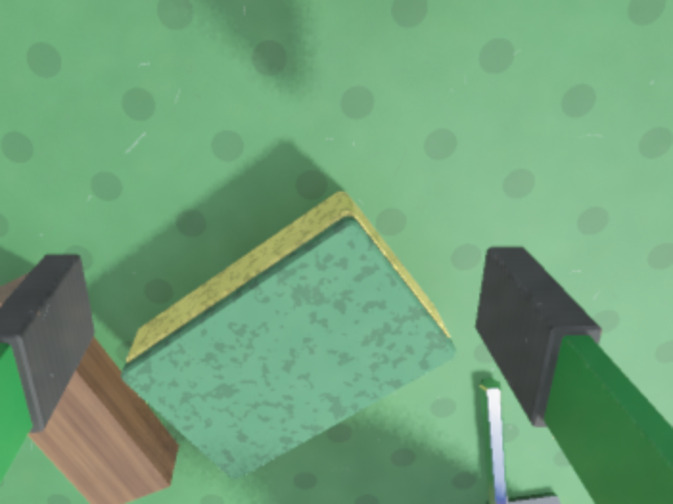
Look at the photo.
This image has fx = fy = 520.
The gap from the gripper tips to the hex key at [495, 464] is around 153 millimetres.
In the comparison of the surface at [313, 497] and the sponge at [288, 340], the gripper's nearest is the sponge at [288, 340].
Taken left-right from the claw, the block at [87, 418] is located 69 millimetres left.
